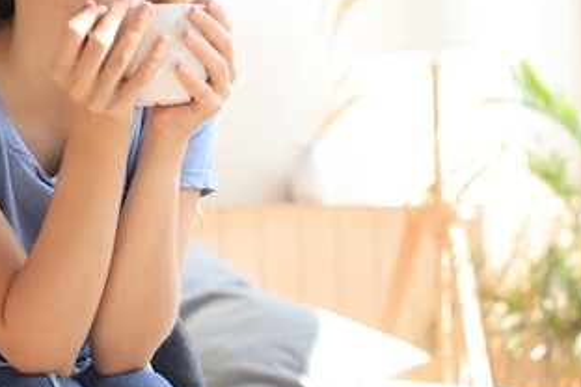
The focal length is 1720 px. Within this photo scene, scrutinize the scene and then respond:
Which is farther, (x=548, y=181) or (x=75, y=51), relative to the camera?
(x=548, y=181)

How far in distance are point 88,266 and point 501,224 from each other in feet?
7.90

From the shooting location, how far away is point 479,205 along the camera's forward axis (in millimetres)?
3818

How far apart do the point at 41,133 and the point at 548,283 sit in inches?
91.3

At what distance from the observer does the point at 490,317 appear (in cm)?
405

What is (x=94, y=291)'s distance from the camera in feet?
5.54

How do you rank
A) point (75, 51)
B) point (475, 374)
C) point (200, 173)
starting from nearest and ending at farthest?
point (75, 51), point (200, 173), point (475, 374)

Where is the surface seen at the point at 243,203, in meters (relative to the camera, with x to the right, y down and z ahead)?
(-0.11, 0.02, 4.06)

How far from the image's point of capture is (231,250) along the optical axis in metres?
3.69

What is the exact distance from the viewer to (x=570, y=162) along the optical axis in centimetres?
460

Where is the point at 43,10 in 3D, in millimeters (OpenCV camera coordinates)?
(-266, -198, 1848)

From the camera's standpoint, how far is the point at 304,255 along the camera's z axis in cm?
378

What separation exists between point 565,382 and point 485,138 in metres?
0.81

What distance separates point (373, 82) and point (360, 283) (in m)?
0.67

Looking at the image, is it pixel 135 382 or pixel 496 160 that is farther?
pixel 496 160

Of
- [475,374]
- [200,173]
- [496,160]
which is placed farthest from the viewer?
[496,160]

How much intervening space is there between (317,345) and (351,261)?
32.7 inches

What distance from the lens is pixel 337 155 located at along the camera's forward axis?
13.8 feet

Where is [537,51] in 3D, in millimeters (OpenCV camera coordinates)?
(659, -380, 4602)

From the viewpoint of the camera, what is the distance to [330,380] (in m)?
2.92

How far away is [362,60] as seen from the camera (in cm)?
386

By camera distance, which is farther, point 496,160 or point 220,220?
point 496,160

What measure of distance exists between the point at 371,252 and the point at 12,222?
80.0 inches
